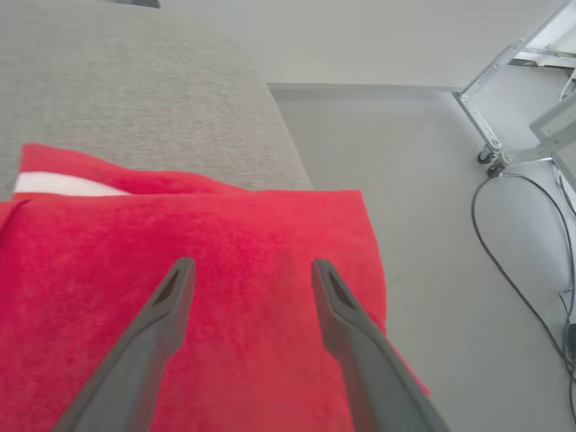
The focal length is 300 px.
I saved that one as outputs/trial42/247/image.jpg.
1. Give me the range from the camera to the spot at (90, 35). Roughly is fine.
approximately 9 in
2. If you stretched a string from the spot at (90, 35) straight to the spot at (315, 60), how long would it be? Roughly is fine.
approximately 21 in
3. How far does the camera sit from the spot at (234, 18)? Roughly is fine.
approximately 21 in
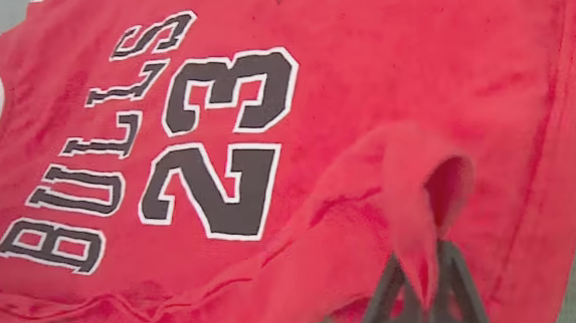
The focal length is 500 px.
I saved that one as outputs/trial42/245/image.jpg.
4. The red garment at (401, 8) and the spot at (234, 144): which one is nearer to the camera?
the red garment at (401, 8)
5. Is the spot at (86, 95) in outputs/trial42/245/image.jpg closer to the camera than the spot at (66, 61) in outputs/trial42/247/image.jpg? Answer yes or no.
no
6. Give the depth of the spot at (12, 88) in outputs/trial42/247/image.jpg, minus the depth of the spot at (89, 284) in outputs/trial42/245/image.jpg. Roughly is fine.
-4 in
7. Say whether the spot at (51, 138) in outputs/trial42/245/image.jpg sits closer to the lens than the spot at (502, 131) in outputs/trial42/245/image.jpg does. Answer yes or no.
no
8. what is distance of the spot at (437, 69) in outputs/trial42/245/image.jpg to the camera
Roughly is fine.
approximately 7 in
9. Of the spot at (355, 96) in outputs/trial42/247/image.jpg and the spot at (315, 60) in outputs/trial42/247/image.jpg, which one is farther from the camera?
the spot at (355, 96) in outputs/trial42/247/image.jpg
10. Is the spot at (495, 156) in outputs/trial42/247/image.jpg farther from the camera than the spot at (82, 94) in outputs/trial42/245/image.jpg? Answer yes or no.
yes
